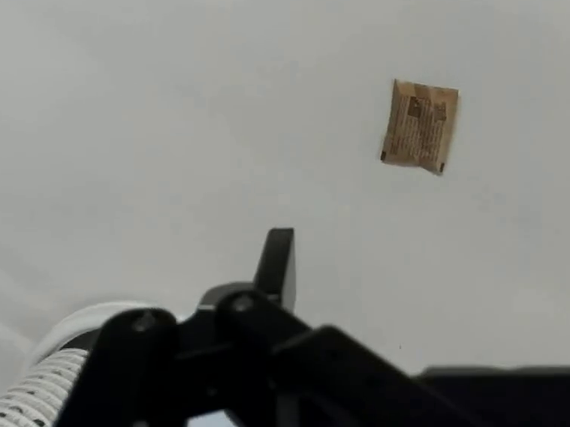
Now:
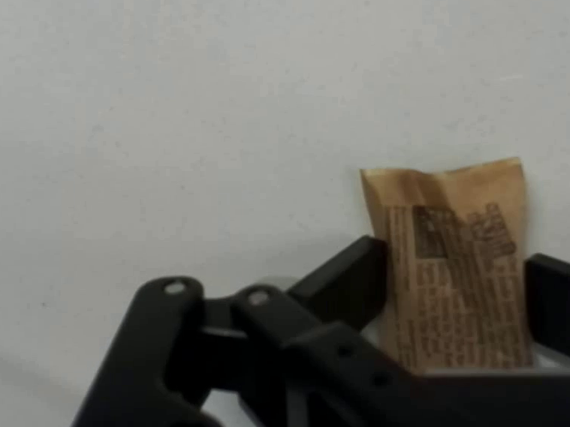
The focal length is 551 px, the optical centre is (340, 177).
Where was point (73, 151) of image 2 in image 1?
[305, 75]
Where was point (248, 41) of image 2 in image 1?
[384, 42]
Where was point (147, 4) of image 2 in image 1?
[346, 22]
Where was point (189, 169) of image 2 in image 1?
[353, 88]
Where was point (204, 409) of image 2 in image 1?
on the gripper
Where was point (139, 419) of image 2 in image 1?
on the gripper
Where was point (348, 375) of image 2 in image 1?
on the gripper
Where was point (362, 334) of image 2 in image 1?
on the gripper
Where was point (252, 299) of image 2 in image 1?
on the gripper
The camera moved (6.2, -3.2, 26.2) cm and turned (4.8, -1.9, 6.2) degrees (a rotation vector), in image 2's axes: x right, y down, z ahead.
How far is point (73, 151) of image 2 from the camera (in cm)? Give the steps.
In image 1: (305, 75)
Lens distortion: small
With the camera's turn undone = (305, 75) rotated by (-4.8, 1.9, -6.2) degrees = (315, 125)
Parallax in x = 315 - 73 = 242 px
Pixels from centre = 315 - 340 = -25 px
Depth = (focal length * move right - pixels from centre * move ahead) / parallax = (551 * 6.2 - (-25) * 26.2) / 242 = (3416.2 - (-655)) / 242 = 4071.2 / 242 = 16.8 cm
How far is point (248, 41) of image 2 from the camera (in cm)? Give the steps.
In image 1: (384, 42)
Lens distortion: small
With the camera's turn undone = (384, 42) rotated by (-4.8, 1.9, -6.2) degrees = (389, 85)
Parallax in x = 389 - 248 = 141 px
Pixels from centre = 389 - 340 = 49 px
Depth = (focal length * move right - pixels from centre * move ahead) / parallax = (551 * 6.2 - 49 * 26.2) / 141 = (3416.2 - 1283.8) / 141 = 2132.4 / 141 = 15.1 cm
